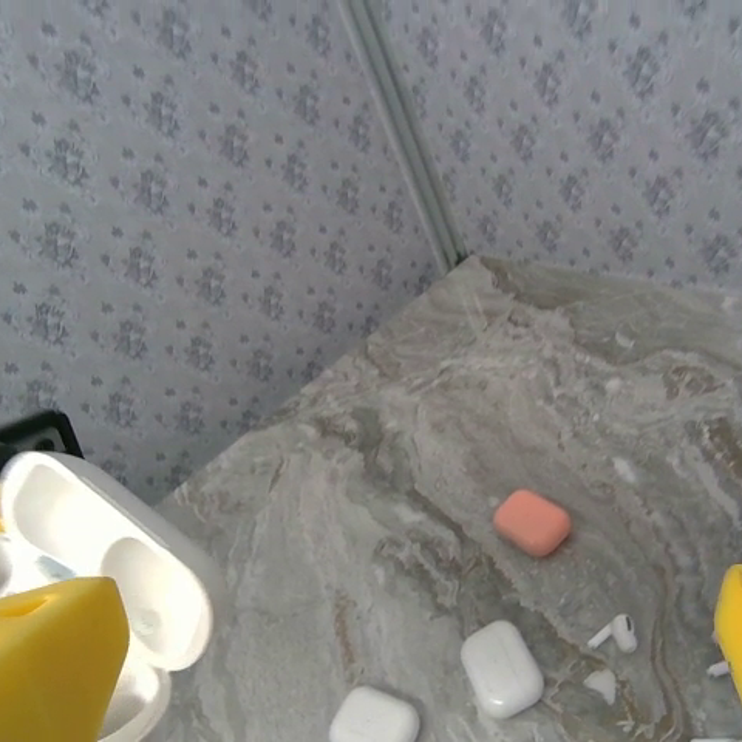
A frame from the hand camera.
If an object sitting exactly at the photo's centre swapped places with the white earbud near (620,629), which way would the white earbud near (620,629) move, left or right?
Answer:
Left
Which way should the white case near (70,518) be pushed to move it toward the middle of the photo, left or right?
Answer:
Right
